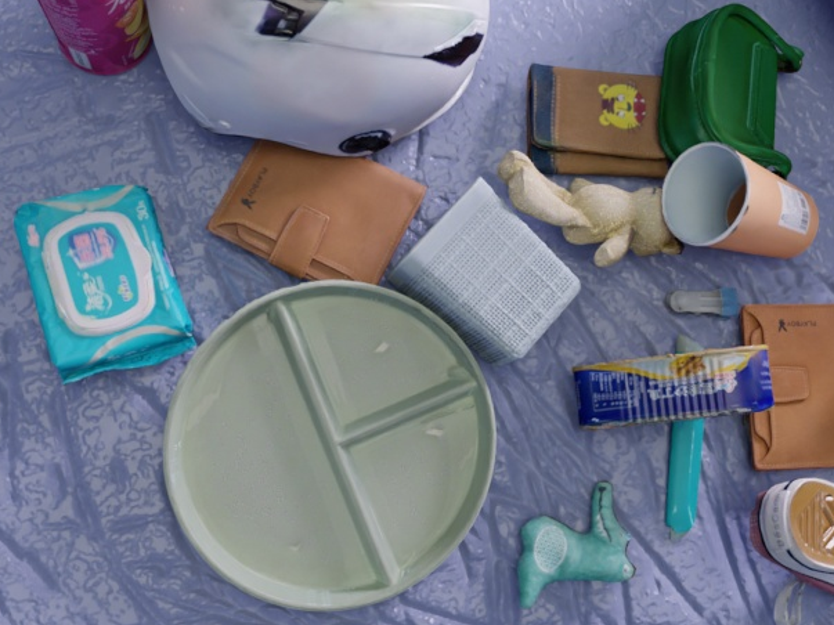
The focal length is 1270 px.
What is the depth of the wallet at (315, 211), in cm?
94.6
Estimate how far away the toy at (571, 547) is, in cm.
93.6
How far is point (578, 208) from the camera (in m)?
0.927
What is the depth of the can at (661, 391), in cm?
94.7
